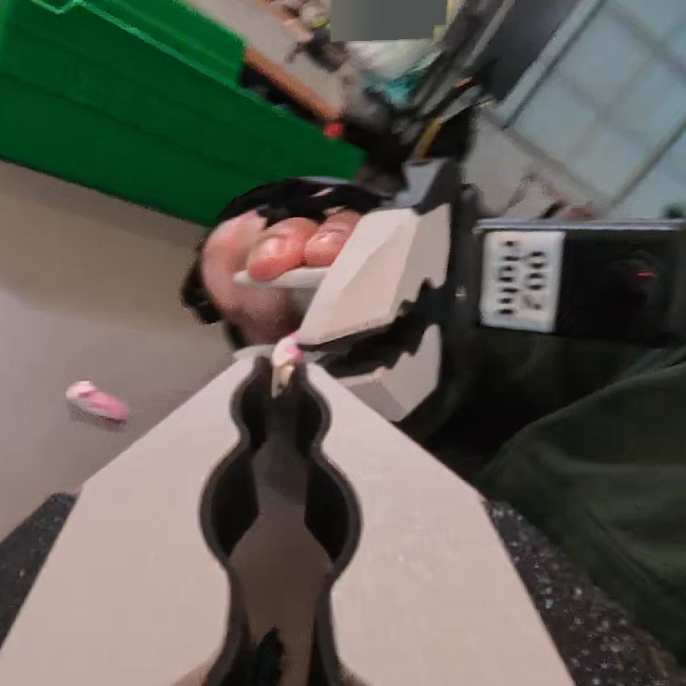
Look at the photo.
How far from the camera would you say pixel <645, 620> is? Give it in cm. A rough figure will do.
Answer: Roughly 25 cm.
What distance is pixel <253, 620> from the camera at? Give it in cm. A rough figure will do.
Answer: Roughly 24 cm.
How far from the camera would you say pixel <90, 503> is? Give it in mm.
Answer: Roughly 88 mm.
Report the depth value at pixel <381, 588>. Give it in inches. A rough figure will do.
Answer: Roughly 3 in.
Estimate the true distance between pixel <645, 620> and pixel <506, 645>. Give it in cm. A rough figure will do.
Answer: Roughly 22 cm.
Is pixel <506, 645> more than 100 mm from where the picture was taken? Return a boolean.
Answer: False
